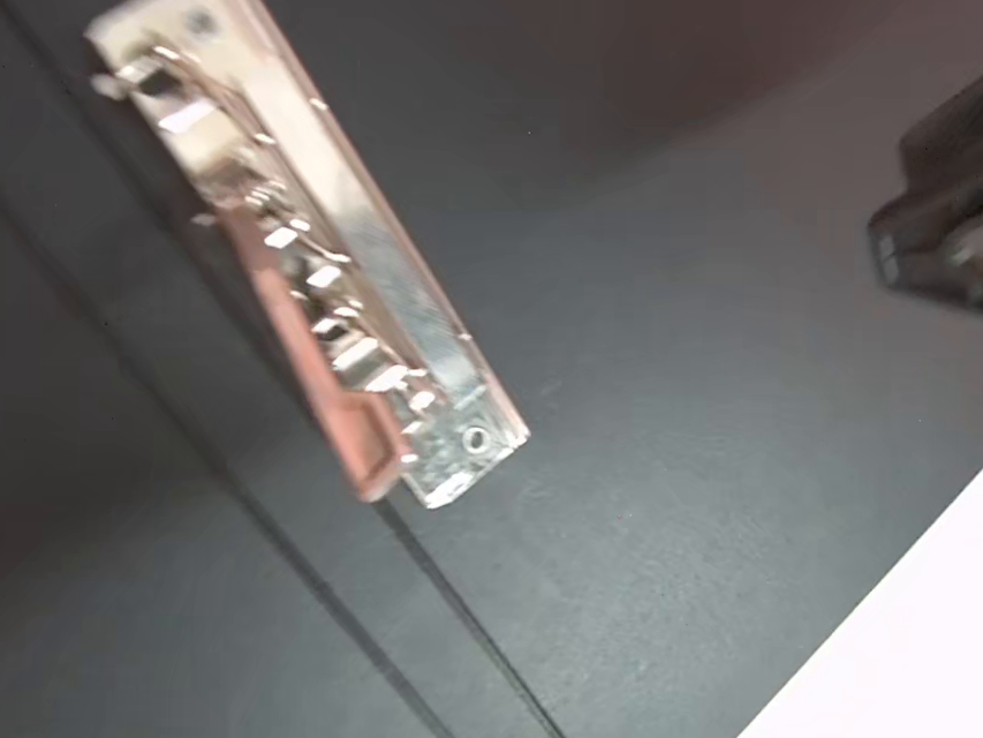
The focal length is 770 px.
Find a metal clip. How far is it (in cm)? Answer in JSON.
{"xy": [415, 412], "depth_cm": 16.4}
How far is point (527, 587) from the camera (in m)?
0.18
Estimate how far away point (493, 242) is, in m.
0.17
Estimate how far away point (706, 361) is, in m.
0.20
